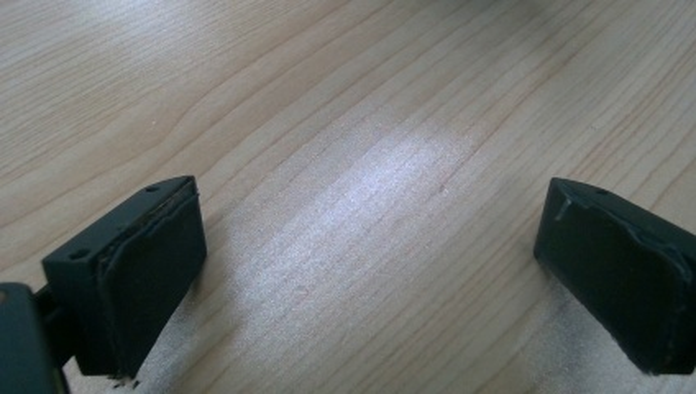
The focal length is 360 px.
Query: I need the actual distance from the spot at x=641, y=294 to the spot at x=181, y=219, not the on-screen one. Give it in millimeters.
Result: approx. 89 mm
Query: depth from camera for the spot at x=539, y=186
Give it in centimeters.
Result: approx. 10.8 cm
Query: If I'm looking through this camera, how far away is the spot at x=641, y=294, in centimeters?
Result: approx. 6.1 cm
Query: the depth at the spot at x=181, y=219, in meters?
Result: approx. 0.077 m
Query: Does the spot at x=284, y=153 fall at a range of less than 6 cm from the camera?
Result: no
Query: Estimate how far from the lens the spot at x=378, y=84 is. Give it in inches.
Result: approx. 4.8 in
